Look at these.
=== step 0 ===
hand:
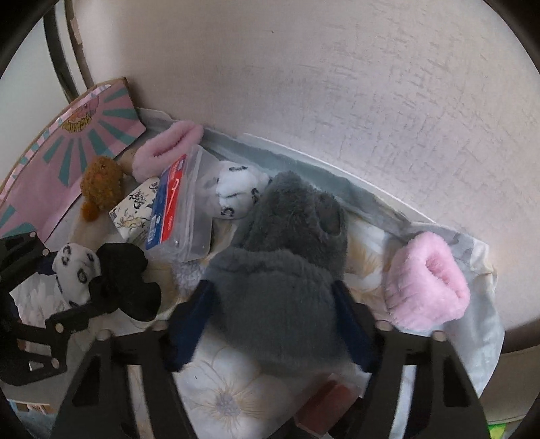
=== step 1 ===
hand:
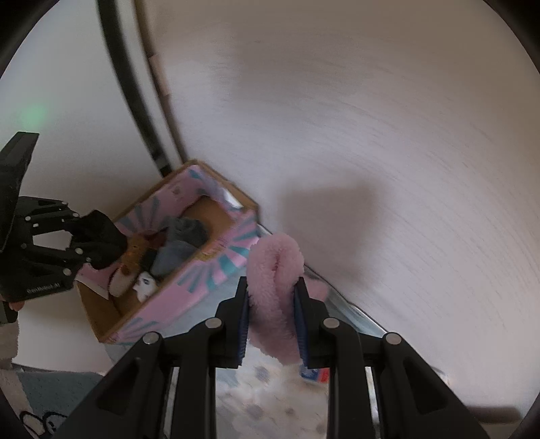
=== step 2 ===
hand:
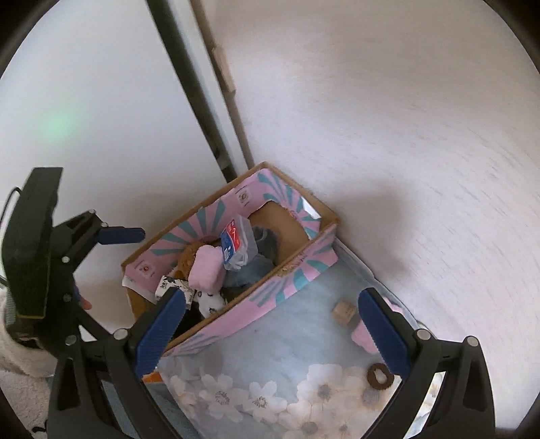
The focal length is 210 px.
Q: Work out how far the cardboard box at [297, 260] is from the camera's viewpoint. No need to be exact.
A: About 0.26 meters.
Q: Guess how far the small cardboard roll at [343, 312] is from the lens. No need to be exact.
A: About 0.28 meters.
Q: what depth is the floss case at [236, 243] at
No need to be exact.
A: About 0.28 meters.
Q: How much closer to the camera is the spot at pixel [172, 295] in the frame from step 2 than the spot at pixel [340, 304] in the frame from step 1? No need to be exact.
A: 0.20 meters.
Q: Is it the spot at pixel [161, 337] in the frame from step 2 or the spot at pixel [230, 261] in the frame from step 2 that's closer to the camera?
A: The spot at pixel [161, 337] in the frame from step 2.
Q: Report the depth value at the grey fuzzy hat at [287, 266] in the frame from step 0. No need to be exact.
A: About 0.11 meters.
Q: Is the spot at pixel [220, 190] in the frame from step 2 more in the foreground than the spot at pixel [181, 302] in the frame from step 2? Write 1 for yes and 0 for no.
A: 0
